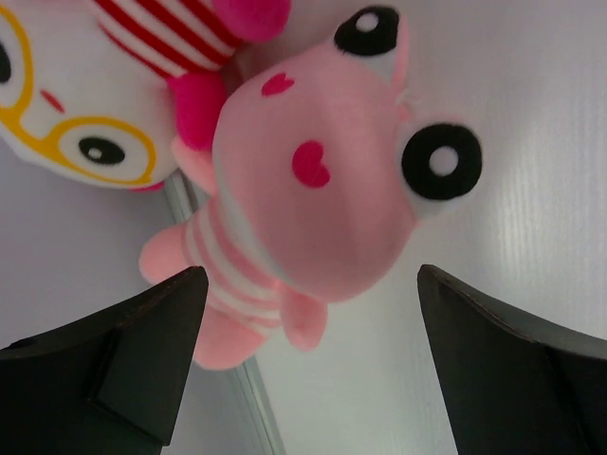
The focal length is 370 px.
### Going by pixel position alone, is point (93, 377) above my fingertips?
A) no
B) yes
A) no

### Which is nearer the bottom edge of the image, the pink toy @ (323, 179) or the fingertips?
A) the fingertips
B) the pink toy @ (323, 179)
A) the fingertips

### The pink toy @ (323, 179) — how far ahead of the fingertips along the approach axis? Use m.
0.018 m

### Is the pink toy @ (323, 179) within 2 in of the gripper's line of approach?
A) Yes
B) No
A) Yes

